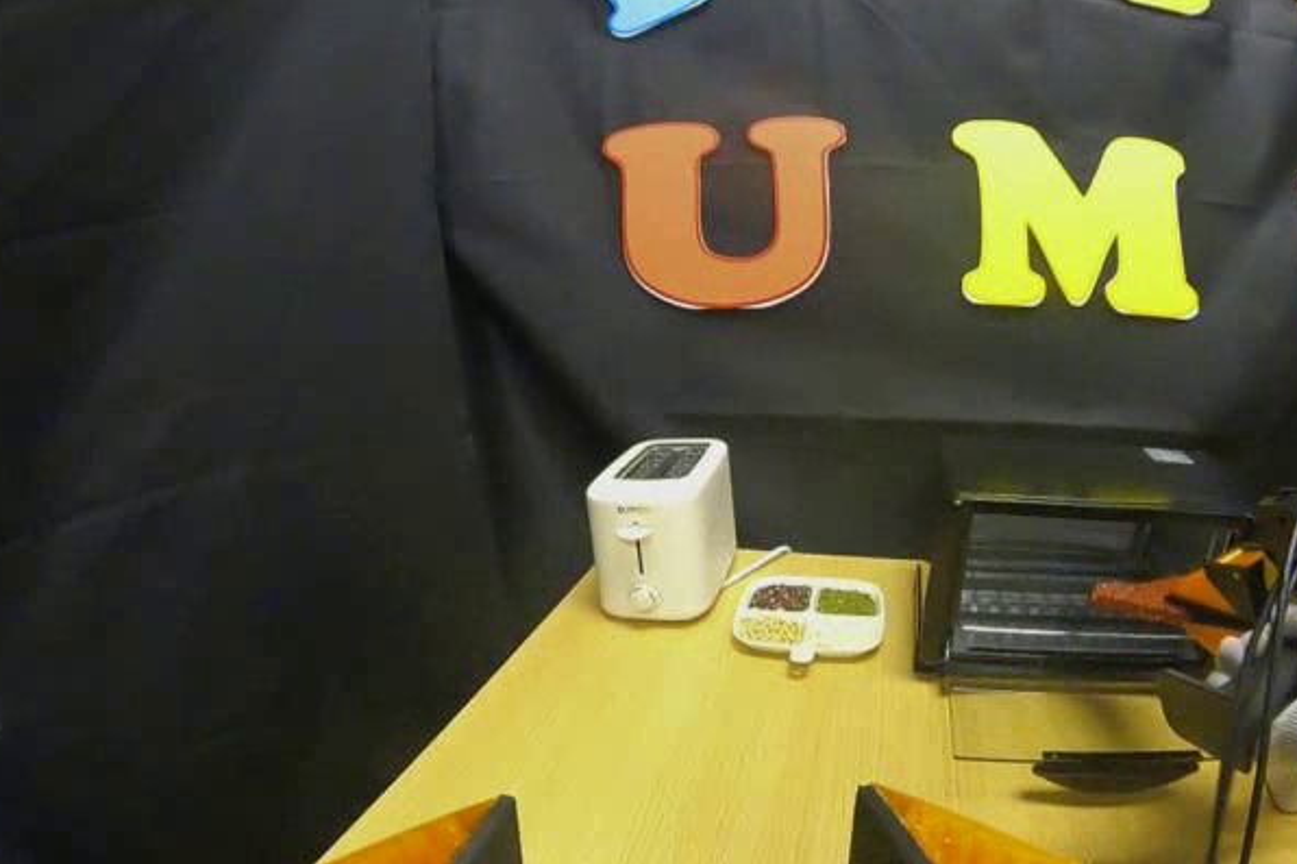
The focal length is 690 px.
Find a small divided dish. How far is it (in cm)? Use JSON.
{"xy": [810, 616], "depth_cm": 67.0}
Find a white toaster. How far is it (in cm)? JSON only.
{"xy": [664, 514], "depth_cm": 65.0}
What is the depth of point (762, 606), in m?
0.70
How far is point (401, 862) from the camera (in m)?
0.11
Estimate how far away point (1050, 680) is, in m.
0.55
